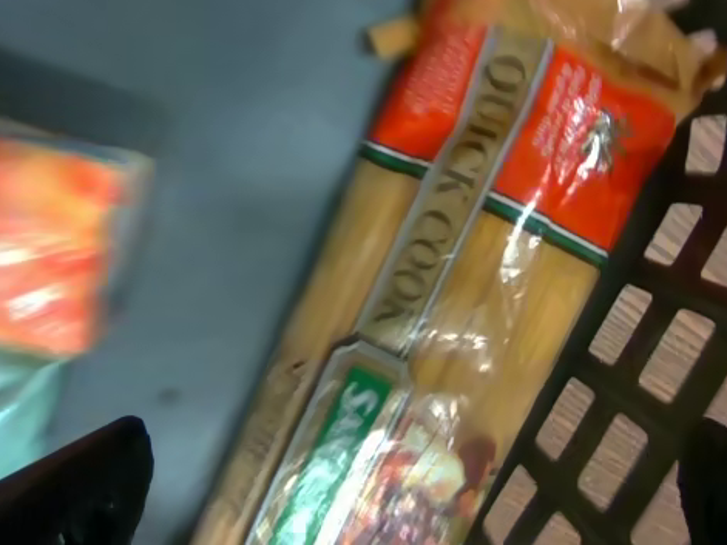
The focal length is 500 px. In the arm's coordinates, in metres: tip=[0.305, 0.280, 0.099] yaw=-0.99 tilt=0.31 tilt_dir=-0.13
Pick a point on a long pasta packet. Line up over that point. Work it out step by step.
Long pasta packet: at (436, 283)
Spot straight below the gripper: (367, 349)
Gap right in the picture ~ 0.018 m
Gap up in the picture ~ 0.019 m
Picture right, in the arm's axes = (cos(yaw), sin(yaw)) = (cos(-0.99), sin(-0.99)) = (0.549, -0.836)
Picture up, in the arm's axes = (-sin(yaw), cos(yaw)) = (0.836, 0.549)
Move = gap right * picture right + gap up * picture up = 0.018 * (0.549, -0.836) + 0.019 * (0.836, 0.549) = (0.026, -0.005) m
Target = tip + move = (0.305, 0.280) + (0.026, -0.005) = (0.331, 0.275) m
Length of the move = sqrt(0.026**2 + (-0.005)**2) = 0.026 m
Lined up before moving (within 0.02 m)? 0.026 >= 0.02, so no
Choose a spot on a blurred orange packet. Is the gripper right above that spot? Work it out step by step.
Blurred orange packet: at (3, 235)
Spot straight below the gripper: (367, 349)
Gap right in the picture ~ -0.088 m
Gap up in the picture ~ 0.034 m
Picture right, in the arm's axes = (cos(yaw), sin(yaw)) = (cos(-0.99), sin(-0.99)) = (0.549, -0.836)
Picture up, in the arm's axes = (-sin(yaw), cos(yaw)) = (0.836, 0.549)
Move = gap right * picture right + gap up * picture up = -0.088 * (0.549, -0.836) + 0.034 * (0.836, 0.549) = (-0.020, 0.092) m
Target = tip + move = (0.305, 0.280) + (-0.020, 0.092) = (0.285, 0.372) m
Length of the move = sqrt((-0.020)**2 + 0.092**2) = 0.094 m
Lined up (within 0.02 m)? 0.094 >= 0.02, so no
